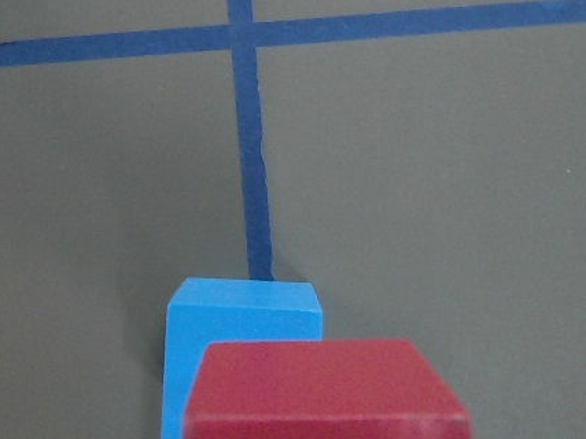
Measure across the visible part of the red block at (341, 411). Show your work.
True size ≈ 5.3 cm
Opposite edges: (185, 411), (465, 411)
Size in pixels = 465 - 185 = 280 px
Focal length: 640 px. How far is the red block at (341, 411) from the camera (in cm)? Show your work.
Distance = focal length * true size / size in pixels = 640 * 5.3 / 280 = 12.1 cm
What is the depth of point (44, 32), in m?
0.255
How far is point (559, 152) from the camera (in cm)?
25.7
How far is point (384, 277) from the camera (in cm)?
25.5
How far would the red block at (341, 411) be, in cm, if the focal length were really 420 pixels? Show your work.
Distance = focal length * true size / size in pixels = 420 * 5.3 / 280 = 8.0 cm
